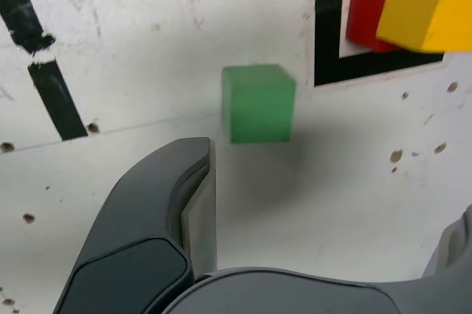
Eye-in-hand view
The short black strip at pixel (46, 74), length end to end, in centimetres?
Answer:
5.4 centimetres
